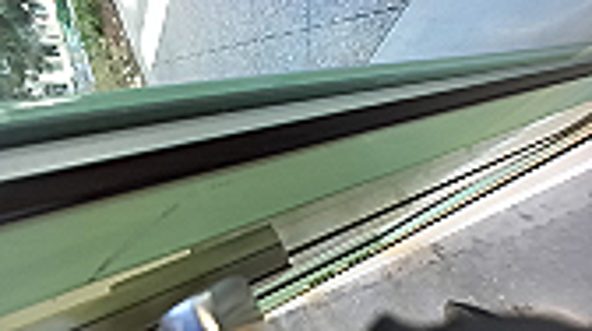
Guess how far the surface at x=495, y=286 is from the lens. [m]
0.932

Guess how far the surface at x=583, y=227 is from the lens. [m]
0.769

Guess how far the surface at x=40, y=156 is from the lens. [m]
0.141

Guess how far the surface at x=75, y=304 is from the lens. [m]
0.167

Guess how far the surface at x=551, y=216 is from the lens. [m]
0.922

